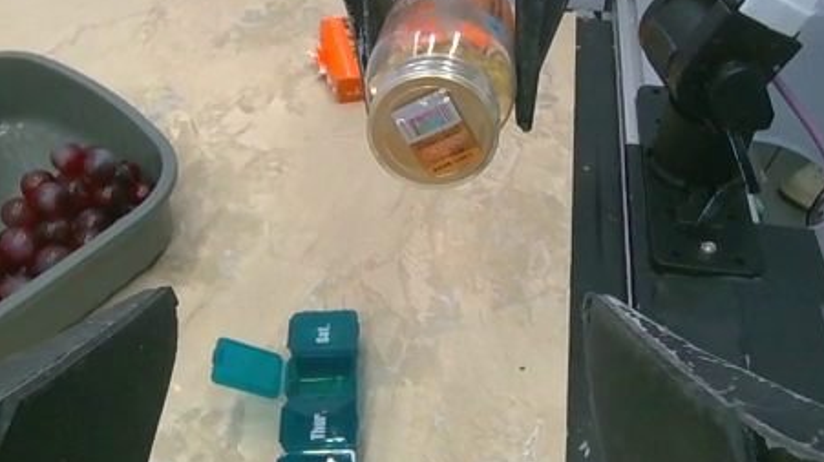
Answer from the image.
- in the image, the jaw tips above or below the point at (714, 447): above
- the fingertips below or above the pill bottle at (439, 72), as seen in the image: below
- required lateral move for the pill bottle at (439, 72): right
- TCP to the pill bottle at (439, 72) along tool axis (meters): 0.083
